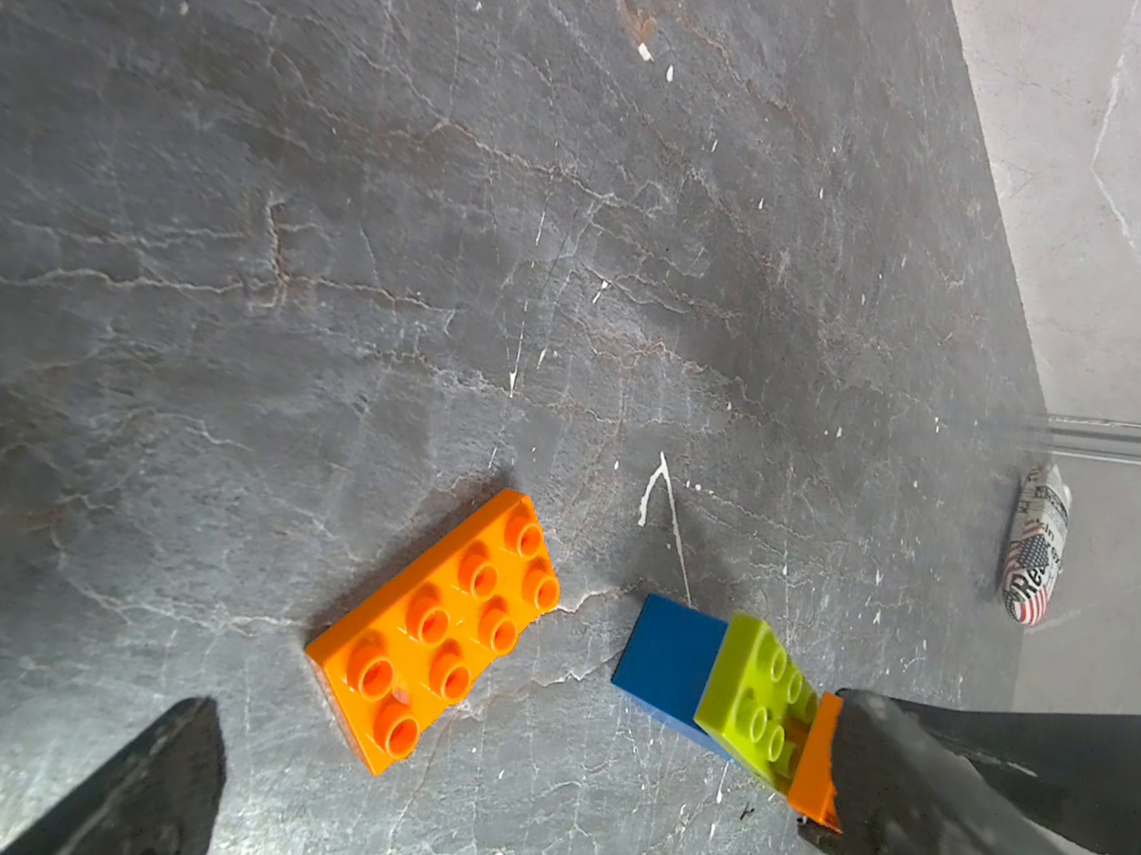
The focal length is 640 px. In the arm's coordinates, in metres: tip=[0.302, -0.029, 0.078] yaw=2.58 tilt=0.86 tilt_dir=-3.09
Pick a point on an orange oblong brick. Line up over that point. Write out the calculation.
Orange oblong brick: pixel (405, 655)
Spot straight below the gripper: (333, 620)
Gap right in the picture ≈ 0.015 m
Gap up in the picture ≈ -0.011 m
Picture right, in the arm's axes = (cos(yaw), sin(yaw)) = (cos(2.58), sin(2.58)) = (-0.846, 0.533)
Picture up, in the arm's axes = (-sin(yaw), cos(yaw)) = (-0.533, -0.846)
Move = gap right · picture right + gap up · picture up = 0.015 · (-0.846, 0.533) + (-0.011) · (-0.533, -0.846) = (-0.007, 0.017) m
Target = tip + move = (0.302, -0.029) + (-0.007, 0.017) = (0.295, -0.012) m
Length of the move = √((-0.007)² + 0.017²) = 0.018 m
Already lined up (within 0.02 m)? 0.018 < 0.02, so yes
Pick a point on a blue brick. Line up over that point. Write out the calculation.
Blue brick: pixel (676, 638)
Spot straight below the gripper: (333, 620)
Gap right in the picture ≈ 0.115 m
Gap up in the picture ≈ -0.032 m
Picture right, in the arm's axes = (cos(yaw), sin(yaw)) = (cos(2.58), sin(2.58)) = (-0.846, 0.533)
Picture up, in the arm's axes = (-sin(yaw), cos(yaw)) = (-0.533, -0.846)
Move = gap right · picture right + gap up · picture up = 0.115 · (-0.846, 0.533) + (-0.032) · (-0.533, -0.846) = (-0.080, 0.088) m
Target = tip + move = (0.302, -0.029) + (-0.080, 0.088) = (0.222, 0.059) m
Length of the move = √((-0.080)² + 0.088²) = 0.119 m
Already lined up (within 0.02 m)? 0.119 ≥ 0.02, so no
